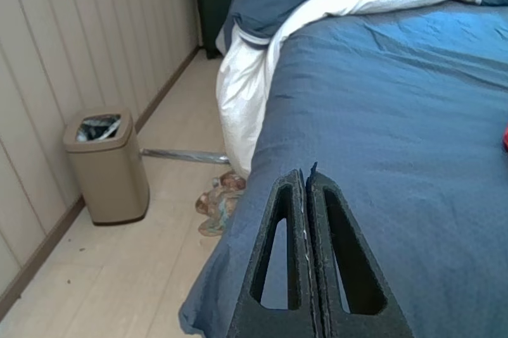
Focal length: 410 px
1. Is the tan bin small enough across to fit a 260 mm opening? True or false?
true
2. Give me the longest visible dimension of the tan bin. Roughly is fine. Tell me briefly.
End to end, the tan bin spans about 335 mm.
